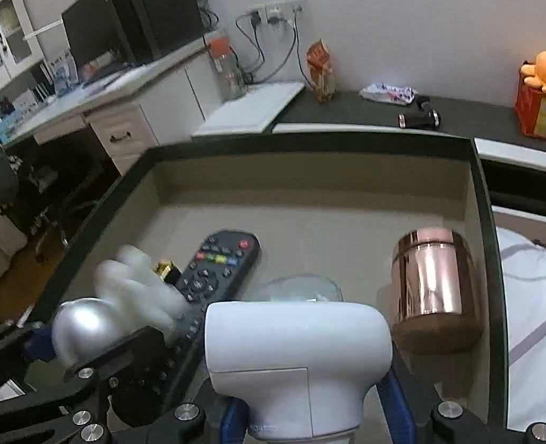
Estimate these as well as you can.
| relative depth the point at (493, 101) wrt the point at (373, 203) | 67.8 centimetres |
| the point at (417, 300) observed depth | 13.5 centimetres |
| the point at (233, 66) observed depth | 118.6 centimetres |
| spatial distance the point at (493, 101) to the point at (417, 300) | 115.2 centimetres |
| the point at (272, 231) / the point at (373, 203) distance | 7.8 centimetres |
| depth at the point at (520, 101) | 78.6 centimetres |
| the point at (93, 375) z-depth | 9.9 centimetres |
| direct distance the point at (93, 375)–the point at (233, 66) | 128.0 centimetres |
